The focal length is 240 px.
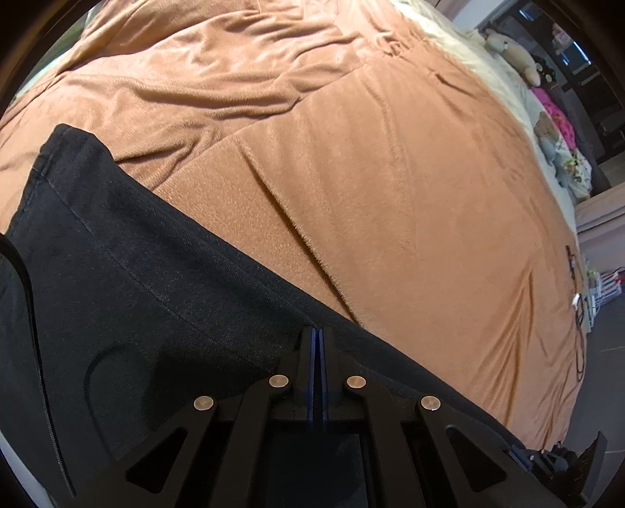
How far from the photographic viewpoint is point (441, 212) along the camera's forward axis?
204 millimetres

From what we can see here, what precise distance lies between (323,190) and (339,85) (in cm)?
15.1

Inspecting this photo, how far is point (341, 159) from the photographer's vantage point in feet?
0.592

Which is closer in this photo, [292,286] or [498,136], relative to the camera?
[292,286]

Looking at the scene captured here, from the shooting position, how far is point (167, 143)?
133mm

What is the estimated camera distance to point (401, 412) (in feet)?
0.217

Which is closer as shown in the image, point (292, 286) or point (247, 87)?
point (292, 286)

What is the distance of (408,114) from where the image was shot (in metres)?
0.225

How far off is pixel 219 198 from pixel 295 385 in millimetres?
120

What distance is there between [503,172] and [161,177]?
1.481ft

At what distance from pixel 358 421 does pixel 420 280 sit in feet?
0.454

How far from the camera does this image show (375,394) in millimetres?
72

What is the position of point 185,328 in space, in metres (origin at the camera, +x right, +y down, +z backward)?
(-0.070, 0.031, -0.118)

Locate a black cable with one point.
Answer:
(578,313)

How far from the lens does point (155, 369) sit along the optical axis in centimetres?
10.8

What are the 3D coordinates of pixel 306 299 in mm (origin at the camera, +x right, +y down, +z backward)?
(-4, 16, -135)

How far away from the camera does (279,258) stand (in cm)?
14.5

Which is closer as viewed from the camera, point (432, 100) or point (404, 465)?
point (404, 465)

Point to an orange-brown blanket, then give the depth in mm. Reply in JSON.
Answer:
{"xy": [391, 176], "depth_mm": 193}
